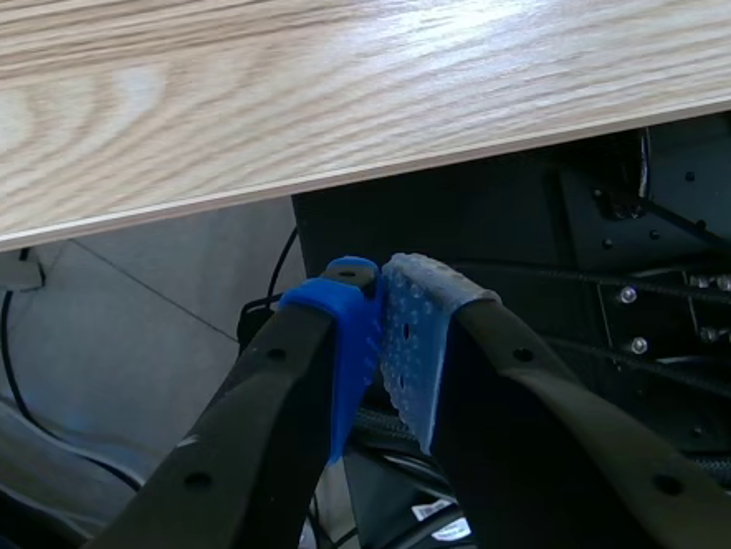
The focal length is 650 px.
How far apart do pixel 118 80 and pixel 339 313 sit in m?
0.091

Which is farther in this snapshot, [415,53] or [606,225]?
[606,225]

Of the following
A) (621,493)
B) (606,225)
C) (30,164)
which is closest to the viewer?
(621,493)

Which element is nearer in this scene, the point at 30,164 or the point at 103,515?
the point at 30,164

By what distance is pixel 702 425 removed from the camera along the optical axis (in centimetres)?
40.3

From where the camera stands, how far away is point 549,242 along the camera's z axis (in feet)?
1.331

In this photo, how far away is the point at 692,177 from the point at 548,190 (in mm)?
88

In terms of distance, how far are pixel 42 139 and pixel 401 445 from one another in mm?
278

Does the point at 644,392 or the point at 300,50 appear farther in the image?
the point at 644,392

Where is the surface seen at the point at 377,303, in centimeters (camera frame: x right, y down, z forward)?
(0.2, 0.5, 12.1)

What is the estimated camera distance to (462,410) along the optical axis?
9.9cm

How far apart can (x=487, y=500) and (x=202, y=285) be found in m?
0.809

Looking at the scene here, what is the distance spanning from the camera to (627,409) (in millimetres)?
400

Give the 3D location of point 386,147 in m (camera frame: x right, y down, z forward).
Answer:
(0.005, -0.031, 0.159)

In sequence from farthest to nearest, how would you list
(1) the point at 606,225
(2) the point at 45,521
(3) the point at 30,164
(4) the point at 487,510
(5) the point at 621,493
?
1. (2) the point at 45,521
2. (1) the point at 606,225
3. (3) the point at 30,164
4. (4) the point at 487,510
5. (5) the point at 621,493

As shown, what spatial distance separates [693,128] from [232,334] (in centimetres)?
62.8

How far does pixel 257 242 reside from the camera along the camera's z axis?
0.877 meters

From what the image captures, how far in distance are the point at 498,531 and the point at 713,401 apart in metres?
0.365

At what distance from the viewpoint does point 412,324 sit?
0.113m

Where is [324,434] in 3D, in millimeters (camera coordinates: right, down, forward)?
(-7, 25, 104)

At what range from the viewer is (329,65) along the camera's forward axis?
0.516 ft

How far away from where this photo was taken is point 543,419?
79 mm

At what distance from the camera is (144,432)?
0.859 m
